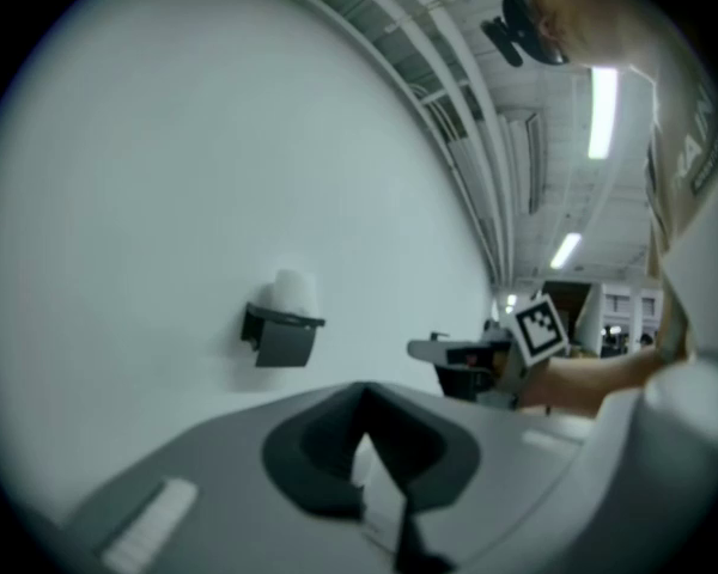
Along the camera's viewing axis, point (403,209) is 33.5 inches out.
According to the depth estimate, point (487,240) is 94.6 inches from the camera.
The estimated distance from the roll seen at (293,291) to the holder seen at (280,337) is 4.1 inches.
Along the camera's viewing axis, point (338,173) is 22.1 inches out.
